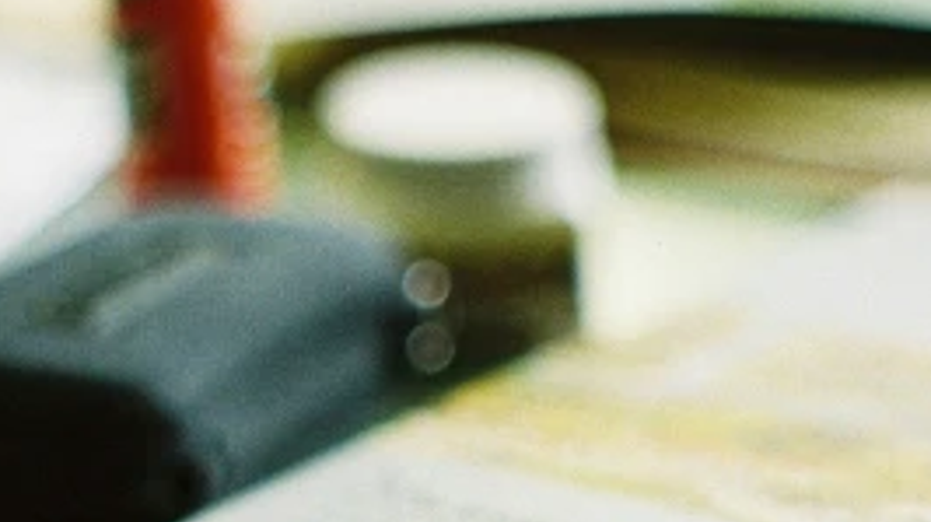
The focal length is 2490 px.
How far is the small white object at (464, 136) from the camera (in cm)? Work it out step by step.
Edge pixels: (318, 125), (606, 125)
True span: about 8.7 cm
Span in the image = 606 - 318 = 288 px
Distance from the camera = focal length * true span / span in the image = 2490 * 8.7 / 288 = 75.2 cm
